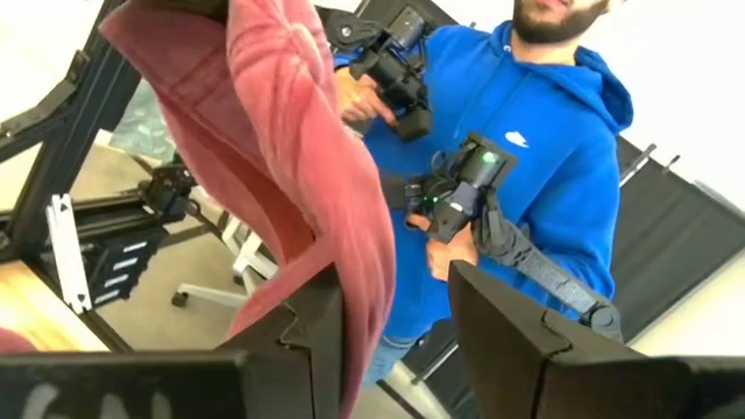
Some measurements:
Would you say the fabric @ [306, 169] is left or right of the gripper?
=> Looks like left.
